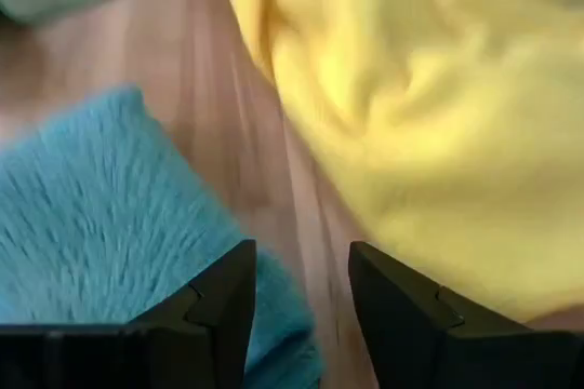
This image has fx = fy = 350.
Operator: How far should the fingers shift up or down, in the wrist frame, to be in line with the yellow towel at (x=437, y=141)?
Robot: 1.2 in up
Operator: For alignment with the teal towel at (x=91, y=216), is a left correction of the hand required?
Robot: Yes
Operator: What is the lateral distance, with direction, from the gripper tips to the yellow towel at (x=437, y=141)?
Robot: 1.9 in right
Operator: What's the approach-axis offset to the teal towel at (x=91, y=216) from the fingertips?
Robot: Approx. 0.8 in
